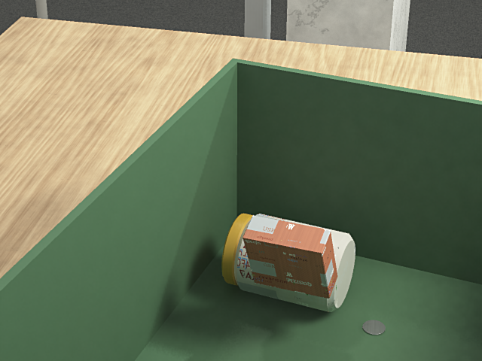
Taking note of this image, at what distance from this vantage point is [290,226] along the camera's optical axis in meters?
0.987

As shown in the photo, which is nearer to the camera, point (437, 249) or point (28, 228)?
point (437, 249)

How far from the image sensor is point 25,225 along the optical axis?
1236 millimetres

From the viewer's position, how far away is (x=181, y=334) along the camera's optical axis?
3.456 feet

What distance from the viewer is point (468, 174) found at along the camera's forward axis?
107.3 centimetres

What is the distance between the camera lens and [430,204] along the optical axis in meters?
1.108

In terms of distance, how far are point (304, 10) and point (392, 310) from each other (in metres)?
1.133

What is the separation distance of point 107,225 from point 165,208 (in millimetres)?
122

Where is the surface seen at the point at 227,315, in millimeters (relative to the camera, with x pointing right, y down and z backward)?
(-14, 143, -1081)

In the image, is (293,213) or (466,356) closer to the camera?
(466,356)

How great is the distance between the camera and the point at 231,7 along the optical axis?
432.4 cm

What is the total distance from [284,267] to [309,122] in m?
0.193

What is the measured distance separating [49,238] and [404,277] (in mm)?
473

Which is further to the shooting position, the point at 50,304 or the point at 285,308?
the point at 285,308

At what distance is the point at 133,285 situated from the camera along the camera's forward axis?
0.978 meters

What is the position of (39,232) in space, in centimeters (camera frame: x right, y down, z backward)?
(-24.2, 6.2, -122.4)

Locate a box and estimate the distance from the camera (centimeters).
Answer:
[291,256], 98.2 centimeters

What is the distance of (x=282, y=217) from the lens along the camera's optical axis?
3.917 feet
